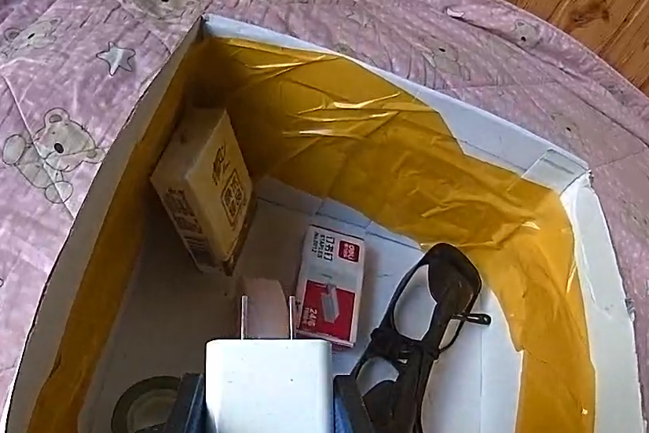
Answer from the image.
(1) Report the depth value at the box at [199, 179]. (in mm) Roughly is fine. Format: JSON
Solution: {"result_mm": 218}
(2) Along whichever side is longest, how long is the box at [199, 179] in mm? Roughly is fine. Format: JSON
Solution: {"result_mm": 82}
